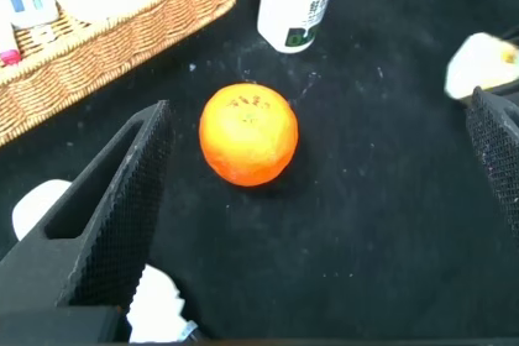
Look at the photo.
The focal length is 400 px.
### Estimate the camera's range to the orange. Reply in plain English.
Estimated at 10.5 inches.

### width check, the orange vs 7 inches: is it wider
No.

